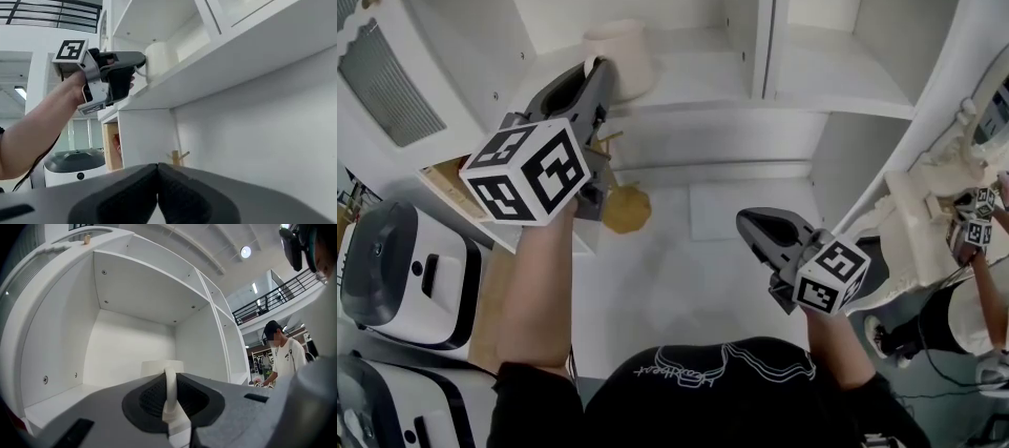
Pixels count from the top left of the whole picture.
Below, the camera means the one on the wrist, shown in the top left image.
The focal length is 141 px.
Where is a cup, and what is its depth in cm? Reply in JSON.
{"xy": [159, 58], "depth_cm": 31.0}
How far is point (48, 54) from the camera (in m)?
1.601
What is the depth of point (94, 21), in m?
2.370
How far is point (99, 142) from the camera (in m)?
5.888
